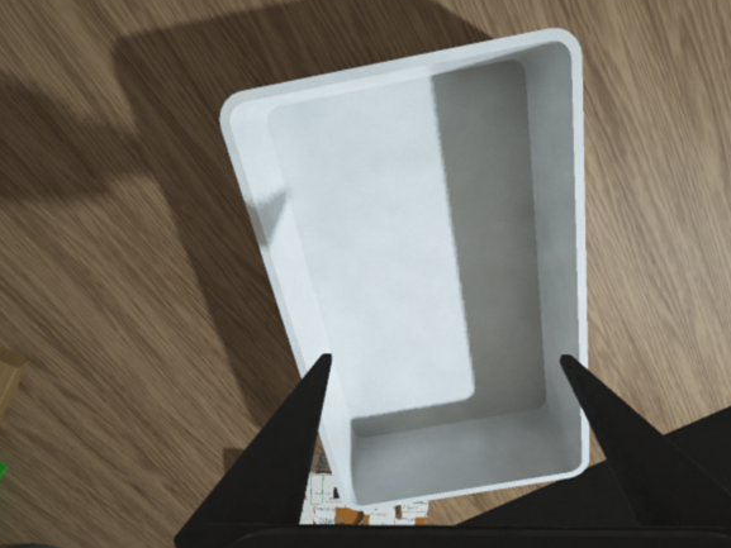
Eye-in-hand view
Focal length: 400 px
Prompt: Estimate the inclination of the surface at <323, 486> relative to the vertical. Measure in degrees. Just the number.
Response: 90

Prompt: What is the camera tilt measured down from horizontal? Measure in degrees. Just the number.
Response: 68

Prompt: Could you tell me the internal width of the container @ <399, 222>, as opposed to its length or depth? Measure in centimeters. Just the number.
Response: 15.0

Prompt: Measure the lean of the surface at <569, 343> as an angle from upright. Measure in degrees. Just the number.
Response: 0

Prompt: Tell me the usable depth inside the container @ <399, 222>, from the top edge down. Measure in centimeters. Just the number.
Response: 5.8

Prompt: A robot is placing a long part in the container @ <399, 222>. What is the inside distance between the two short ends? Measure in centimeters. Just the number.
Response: 24.4

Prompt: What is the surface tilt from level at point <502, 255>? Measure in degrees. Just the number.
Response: 0

